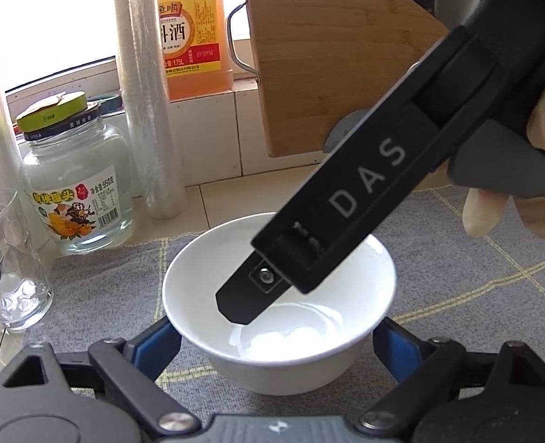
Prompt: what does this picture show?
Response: a white bowl on a grey checked cloth, with a black gripper in front of it and some kitchen items behind.

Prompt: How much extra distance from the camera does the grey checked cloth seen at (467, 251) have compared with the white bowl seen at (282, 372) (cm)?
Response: Depth difference is 16.0 cm.

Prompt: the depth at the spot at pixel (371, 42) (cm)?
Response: Roughly 33.8 cm from the viewpoint.

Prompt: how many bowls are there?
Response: just one

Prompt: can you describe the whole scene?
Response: it's a kitchen counter by a window, with a white bowl sitting on a grey cloth with yellow lines. behind it are a glass jar with a green lid, a roll of clear plastic, an orange bottle and a wooden board leaning up, and a drinking glass is at the left edge. a black device marked "das" reaches in from the right, with part of a hand visible, and dark gripper parts with blue pads show at the bottom.

